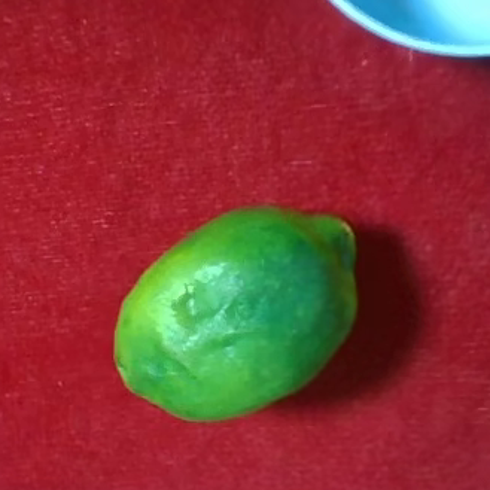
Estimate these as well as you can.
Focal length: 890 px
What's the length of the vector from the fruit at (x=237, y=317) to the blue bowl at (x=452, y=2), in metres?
0.124 m
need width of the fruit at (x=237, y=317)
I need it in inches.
2.3 in
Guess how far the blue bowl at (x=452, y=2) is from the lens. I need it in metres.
0.287 m
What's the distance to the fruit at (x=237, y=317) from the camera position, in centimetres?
26.5 cm
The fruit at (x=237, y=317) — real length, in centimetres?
8.5 cm
